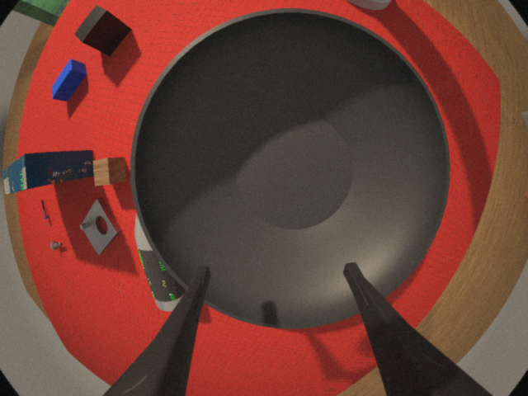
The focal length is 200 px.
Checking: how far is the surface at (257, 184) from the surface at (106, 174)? 17.1 cm
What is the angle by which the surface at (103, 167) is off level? 1°
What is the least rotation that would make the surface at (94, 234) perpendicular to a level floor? 89°
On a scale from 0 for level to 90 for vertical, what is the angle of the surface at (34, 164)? 90°
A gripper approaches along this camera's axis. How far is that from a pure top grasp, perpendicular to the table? 12°
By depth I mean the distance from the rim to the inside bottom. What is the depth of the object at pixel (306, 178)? 6.5 cm
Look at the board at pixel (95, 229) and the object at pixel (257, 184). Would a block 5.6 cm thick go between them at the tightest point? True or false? True
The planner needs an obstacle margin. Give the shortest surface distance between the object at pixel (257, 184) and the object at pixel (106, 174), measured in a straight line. 7.6 cm
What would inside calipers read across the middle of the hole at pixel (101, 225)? 2.8 cm
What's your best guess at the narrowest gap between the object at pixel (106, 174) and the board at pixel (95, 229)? 3.1 cm
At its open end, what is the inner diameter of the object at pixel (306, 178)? 24.9 cm
